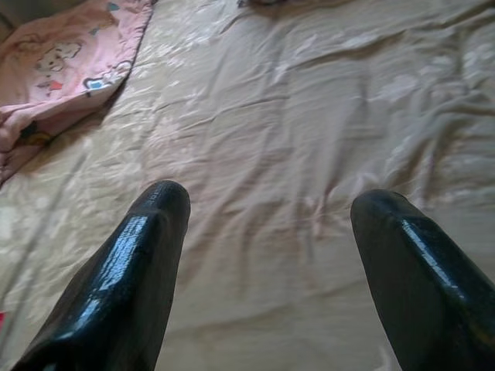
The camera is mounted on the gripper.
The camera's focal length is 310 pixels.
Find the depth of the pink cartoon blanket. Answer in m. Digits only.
0.942
